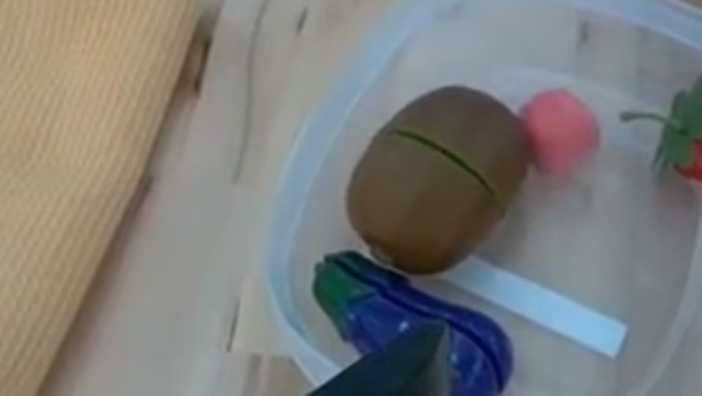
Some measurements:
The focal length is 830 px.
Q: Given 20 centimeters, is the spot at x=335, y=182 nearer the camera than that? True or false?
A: false
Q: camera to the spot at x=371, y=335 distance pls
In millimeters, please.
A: Approximately 266 millimeters.
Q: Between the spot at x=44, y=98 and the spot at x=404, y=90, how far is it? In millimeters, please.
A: 131 millimeters
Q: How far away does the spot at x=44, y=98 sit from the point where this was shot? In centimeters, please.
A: That's 33 centimeters.
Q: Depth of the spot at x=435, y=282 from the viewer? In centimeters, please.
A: Somewhere near 29 centimeters.
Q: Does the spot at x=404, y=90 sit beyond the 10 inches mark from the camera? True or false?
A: true
